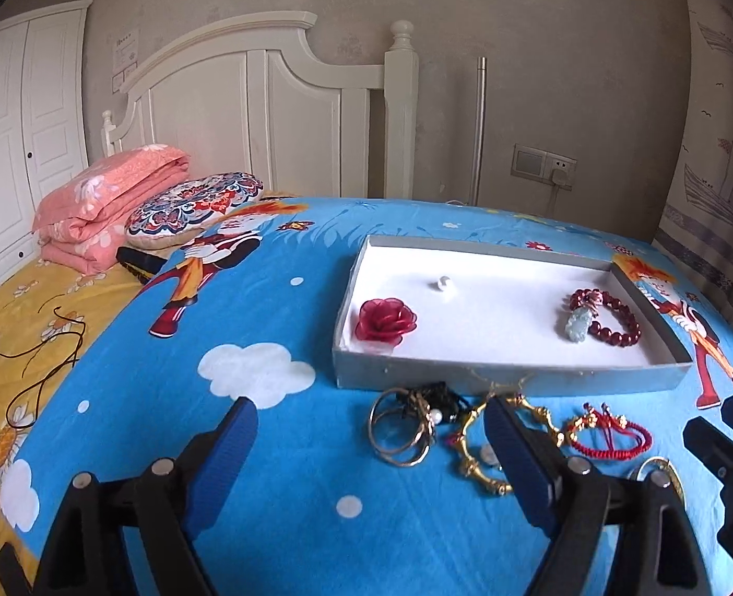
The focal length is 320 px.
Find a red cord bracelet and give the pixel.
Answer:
[609,433]

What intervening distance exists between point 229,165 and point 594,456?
1.169 m

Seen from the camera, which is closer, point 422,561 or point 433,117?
point 422,561

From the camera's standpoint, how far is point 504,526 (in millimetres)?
119

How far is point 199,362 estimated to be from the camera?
21.6 centimetres

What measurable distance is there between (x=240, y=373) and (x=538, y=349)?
223 millimetres

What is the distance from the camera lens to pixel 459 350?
0.740 ft

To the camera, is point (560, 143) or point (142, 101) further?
point (142, 101)

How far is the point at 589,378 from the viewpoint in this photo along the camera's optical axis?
172 millimetres

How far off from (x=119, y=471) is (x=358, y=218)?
1.313 ft

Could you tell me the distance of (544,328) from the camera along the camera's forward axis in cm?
24.5

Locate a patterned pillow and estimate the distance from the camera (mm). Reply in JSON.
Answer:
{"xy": [192, 210], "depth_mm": 602}

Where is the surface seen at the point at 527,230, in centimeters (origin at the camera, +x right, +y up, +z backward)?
(24.2, 10.5, -43.8)

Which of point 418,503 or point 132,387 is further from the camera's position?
point 132,387

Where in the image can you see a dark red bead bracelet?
(606,316)

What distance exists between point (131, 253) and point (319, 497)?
0.766 meters

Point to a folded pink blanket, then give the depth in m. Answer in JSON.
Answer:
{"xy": [108, 211], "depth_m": 0.718}

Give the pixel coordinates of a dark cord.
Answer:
[46, 376]

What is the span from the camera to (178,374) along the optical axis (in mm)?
205

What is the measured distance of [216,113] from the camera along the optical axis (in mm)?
883

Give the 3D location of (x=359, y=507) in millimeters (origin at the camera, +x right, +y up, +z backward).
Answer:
(-4, -102, -134)

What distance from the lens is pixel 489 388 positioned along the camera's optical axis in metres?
0.185

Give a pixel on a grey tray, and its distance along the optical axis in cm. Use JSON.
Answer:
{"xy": [503, 376], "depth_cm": 17.7}
